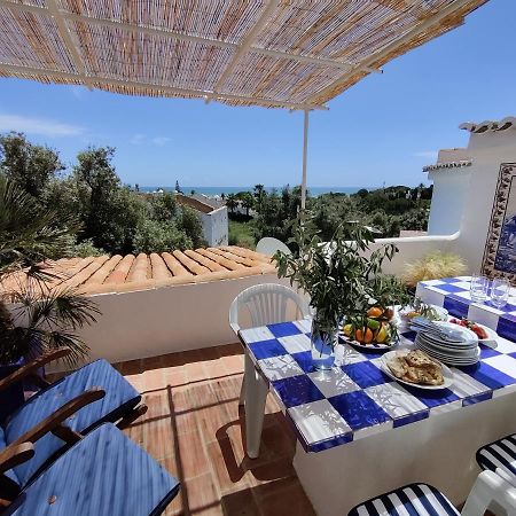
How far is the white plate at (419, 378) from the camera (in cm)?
124.1
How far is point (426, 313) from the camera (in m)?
1.770
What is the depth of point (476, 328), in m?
1.596
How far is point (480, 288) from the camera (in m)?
1.989
